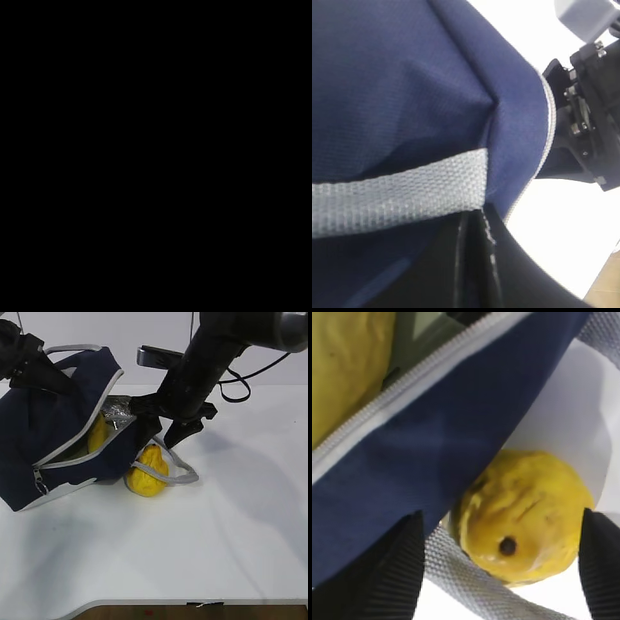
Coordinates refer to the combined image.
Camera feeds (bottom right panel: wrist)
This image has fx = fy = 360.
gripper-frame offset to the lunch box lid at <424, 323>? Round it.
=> left by 1 inch, then up by 2 inches, then forward by 3 inches
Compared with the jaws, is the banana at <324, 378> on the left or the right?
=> left
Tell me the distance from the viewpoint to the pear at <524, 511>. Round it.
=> about 6 inches
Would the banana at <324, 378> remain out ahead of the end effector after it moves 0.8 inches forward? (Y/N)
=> Y
